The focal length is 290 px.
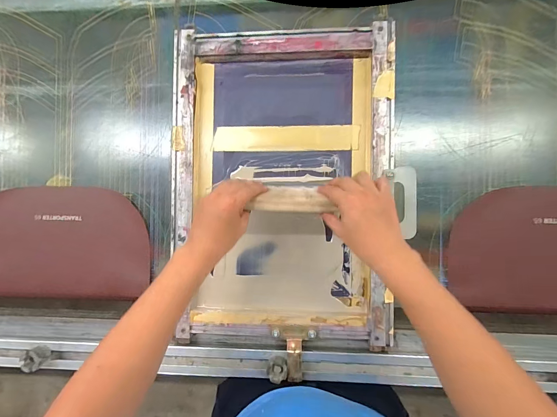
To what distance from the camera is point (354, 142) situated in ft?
1.730

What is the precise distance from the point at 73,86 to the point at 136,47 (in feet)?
0.484

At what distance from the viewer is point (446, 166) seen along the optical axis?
1.698 feet

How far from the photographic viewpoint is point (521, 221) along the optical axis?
0.576 m

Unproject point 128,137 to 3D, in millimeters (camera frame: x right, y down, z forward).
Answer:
(-293, -138, 561)

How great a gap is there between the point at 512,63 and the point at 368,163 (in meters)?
0.302

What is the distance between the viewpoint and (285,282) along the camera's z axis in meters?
0.533

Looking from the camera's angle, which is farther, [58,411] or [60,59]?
[60,59]

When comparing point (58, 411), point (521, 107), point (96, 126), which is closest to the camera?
point (58, 411)

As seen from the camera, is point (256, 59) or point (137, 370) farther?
point (256, 59)

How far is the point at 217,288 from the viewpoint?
54.0 centimetres

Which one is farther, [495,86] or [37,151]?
[37,151]

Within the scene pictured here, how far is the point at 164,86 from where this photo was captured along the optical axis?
1.823 ft

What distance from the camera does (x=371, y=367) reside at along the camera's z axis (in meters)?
0.521

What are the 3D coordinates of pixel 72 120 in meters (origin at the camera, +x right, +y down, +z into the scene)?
(-0.407, -0.174, 0.566)

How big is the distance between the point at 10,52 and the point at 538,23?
980 mm

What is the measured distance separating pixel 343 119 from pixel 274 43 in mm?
182

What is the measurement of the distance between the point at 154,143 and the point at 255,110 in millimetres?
206

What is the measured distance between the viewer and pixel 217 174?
546 mm

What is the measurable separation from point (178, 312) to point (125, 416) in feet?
0.370

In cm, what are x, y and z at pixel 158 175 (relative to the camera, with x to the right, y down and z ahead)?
(-23.2, -6.3, 55.5)

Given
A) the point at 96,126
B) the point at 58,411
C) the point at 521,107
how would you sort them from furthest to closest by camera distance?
1. the point at 96,126
2. the point at 521,107
3. the point at 58,411

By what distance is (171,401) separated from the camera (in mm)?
1298
